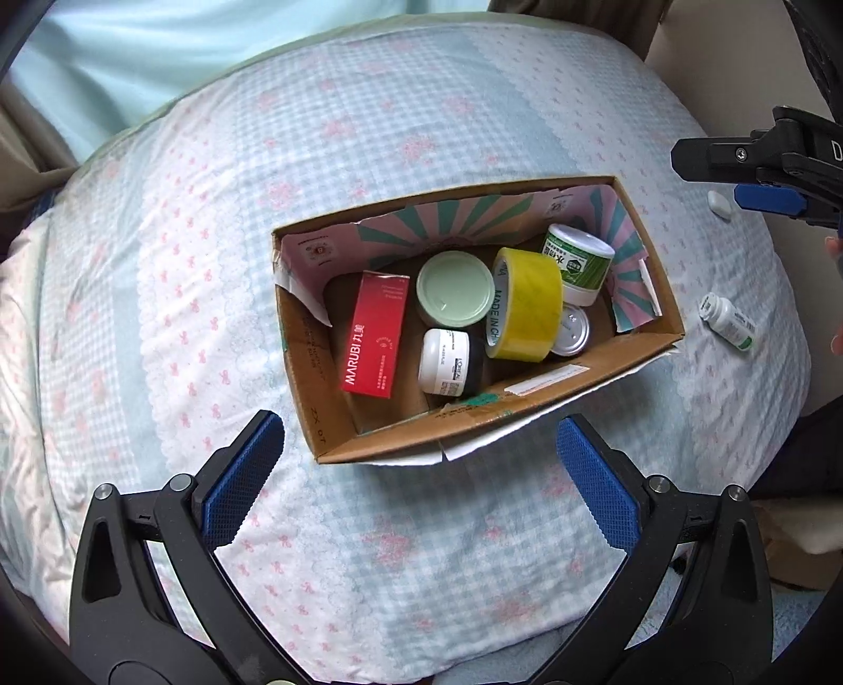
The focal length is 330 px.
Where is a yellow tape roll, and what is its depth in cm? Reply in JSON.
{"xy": [527, 306], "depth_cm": 22.5}
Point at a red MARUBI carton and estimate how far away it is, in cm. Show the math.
Pixel: (375, 335)
Edges: (364, 395), (384, 274)
Size in the image = √((384 - 364)² + (395 - 274)²) = 123 px
True size ≈ 10.3 cm
Depth = focal length × true size / size in the image = 330 × 10.3 / 123 = 27.6 cm
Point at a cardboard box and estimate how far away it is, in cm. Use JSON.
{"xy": [369, 446], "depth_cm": 19.7}
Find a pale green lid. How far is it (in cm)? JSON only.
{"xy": [456, 287], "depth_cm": 27.7}
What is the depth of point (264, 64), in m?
0.391
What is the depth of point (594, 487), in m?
0.078
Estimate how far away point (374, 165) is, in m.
0.346
